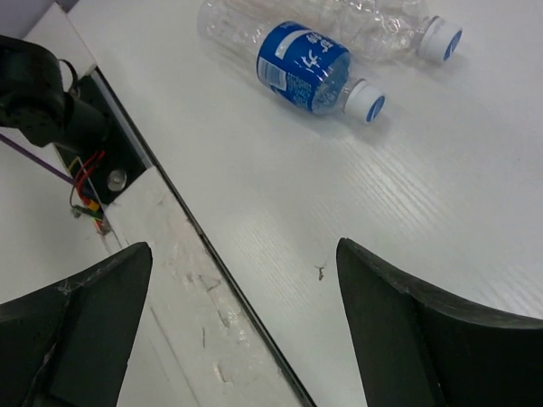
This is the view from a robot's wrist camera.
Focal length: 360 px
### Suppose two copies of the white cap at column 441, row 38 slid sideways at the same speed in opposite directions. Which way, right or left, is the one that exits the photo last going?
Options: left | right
left

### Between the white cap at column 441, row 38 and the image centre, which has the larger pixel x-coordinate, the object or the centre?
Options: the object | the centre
the object

